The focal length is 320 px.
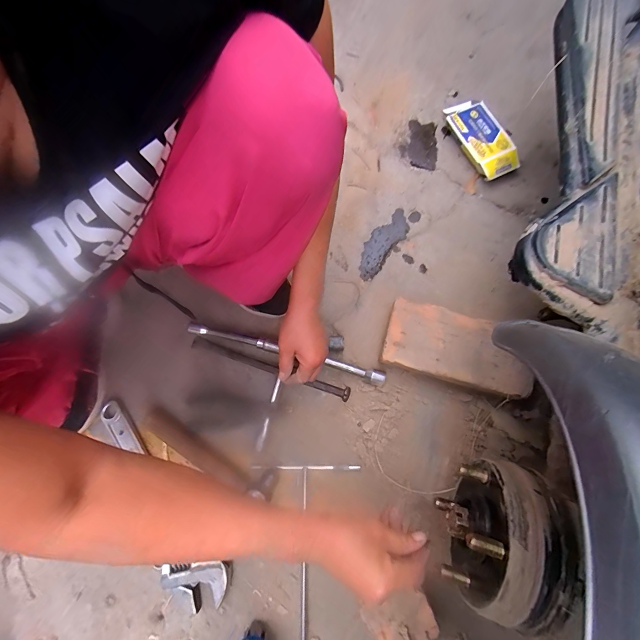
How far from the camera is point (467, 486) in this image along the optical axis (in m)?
0.36

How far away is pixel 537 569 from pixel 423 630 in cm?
26.5

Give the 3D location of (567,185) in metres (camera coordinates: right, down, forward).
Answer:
(0.328, -0.179, 0.424)

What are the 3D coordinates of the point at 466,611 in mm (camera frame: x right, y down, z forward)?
(218, 433, 476)

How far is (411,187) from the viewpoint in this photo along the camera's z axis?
655 millimetres

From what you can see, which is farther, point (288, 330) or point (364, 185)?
point (364, 185)

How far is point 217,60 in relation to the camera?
179 mm

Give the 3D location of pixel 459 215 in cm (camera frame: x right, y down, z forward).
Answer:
(27.7, -20.7, 63.3)

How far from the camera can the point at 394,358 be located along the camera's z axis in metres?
0.53

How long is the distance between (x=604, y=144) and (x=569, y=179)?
2.22 inches

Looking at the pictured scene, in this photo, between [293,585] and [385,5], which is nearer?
[293,585]

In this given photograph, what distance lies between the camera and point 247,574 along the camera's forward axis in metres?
0.50

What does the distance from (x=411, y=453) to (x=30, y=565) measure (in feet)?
2.07

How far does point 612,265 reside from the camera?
376mm

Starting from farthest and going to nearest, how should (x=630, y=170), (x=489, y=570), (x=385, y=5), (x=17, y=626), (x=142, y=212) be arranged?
(x=385, y=5)
(x=17, y=626)
(x=630, y=170)
(x=489, y=570)
(x=142, y=212)

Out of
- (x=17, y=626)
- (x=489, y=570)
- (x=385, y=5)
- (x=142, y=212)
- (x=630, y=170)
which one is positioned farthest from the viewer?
(x=385, y=5)

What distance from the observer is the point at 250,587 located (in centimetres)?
49.5

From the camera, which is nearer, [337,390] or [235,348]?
[337,390]

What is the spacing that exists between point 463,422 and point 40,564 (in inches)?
28.18

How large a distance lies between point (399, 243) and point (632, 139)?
13.48 inches

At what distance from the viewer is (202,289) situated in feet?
1.97

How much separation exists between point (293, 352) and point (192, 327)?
213 mm

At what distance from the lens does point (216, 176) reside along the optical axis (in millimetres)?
210
